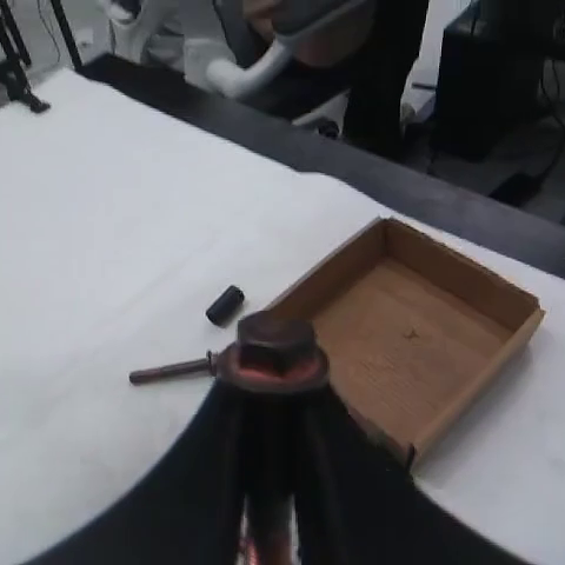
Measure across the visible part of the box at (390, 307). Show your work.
True size ~ 16.1 cm
Endpoints: (333, 254), (480, 391)
Apparent size = sqrt((480 - 333)**2 + (391 - 254)**2) = 201 px
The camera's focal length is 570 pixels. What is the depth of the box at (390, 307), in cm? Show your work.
Depth = focal length * true size / apparent size = 570 * 16.1 / 201 = 45.7 cm
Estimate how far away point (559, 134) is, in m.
1.78
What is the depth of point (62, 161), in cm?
68.5
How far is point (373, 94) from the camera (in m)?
1.56
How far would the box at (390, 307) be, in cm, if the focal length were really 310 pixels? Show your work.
Depth = focal length * true size / apparent size = 310 * 16.1 / 201 = 24.8 cm
